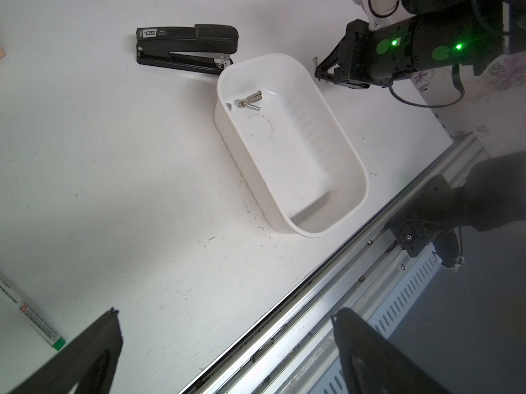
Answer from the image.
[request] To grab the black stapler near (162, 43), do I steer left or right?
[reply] Left
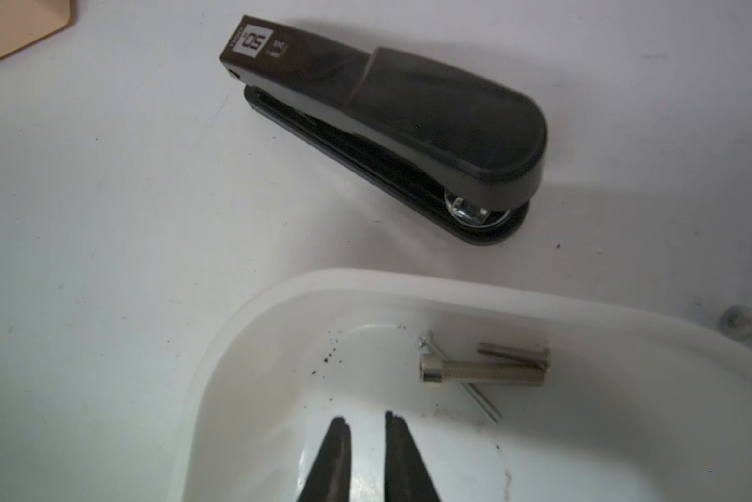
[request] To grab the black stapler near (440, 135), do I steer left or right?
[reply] Right
